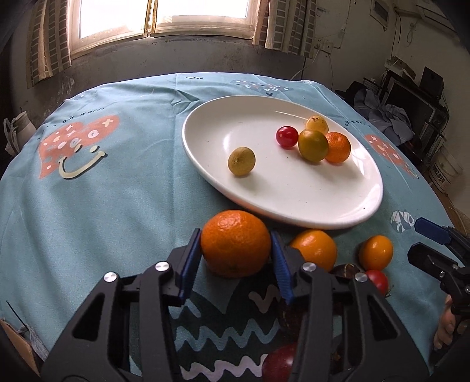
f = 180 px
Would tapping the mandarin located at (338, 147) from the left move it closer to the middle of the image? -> No.
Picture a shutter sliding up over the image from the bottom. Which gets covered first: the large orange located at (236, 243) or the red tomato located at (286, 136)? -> The large orange.
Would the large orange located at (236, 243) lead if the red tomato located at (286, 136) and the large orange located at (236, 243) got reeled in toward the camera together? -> Yes.
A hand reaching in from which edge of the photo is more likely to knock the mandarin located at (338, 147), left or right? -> Right.
